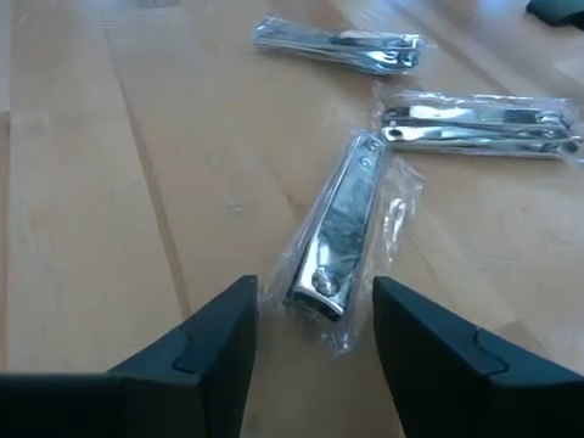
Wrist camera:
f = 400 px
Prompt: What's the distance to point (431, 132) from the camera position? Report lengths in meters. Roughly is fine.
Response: Around 0.16 meters.

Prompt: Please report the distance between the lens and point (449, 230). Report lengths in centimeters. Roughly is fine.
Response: 14 centimeters.

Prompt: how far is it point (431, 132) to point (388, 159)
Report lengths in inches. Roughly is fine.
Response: It's about 1 inch.

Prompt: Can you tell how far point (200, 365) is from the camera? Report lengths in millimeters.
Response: About 59 millimeters.

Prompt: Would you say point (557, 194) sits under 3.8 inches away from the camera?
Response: no

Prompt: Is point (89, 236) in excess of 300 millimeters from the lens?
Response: no

